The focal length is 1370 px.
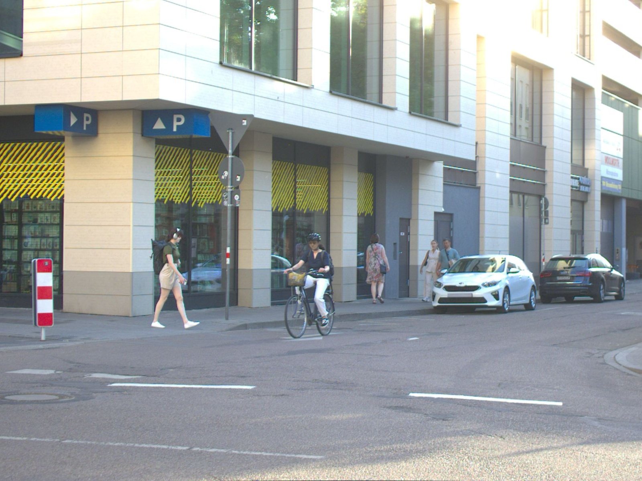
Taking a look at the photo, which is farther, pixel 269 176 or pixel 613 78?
pixel 613 78

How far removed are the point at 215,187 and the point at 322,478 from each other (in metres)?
19.6

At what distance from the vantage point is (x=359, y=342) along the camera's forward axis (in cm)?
2412

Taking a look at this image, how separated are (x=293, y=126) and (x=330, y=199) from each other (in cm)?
606

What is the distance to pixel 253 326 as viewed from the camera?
84.3 feet

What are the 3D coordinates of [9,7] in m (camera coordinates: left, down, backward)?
(11.94, -8.87, -52.74)

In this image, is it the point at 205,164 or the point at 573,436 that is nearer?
the point at 573,436

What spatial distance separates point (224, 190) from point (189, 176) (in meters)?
1.44

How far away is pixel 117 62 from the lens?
24.1m

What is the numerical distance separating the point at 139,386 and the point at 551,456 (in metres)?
6.09

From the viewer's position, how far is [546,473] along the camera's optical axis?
948 centimetres

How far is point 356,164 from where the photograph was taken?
3419cm

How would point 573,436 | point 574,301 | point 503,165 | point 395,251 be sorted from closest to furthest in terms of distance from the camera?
point 573,436 → point 395,251 → point 574,301 → point 503,165

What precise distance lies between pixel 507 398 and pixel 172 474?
6549 millimetres

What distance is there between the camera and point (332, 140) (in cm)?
2991

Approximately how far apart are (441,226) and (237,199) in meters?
14.8

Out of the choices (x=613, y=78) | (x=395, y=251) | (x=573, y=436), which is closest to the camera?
(x=573, y=436)

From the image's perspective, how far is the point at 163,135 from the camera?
83.8 ft

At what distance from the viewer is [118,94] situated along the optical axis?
2407cm

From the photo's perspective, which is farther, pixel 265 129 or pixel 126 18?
pixel 265 129

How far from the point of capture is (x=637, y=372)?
1915 centimetres

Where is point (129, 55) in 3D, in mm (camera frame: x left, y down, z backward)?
(3333, -3190, -23937)

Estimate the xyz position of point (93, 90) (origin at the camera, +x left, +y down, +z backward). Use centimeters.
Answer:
(401, -262, -2426)
